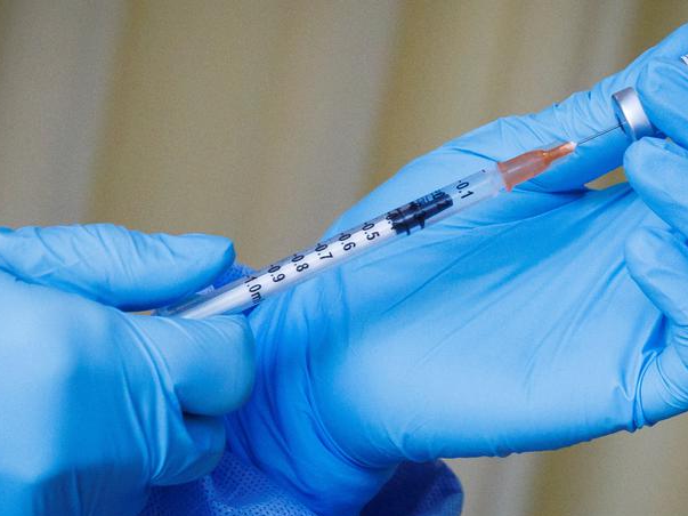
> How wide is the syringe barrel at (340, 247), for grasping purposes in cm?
0.6 centimeters
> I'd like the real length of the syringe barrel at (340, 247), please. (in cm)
7.9 centimeters
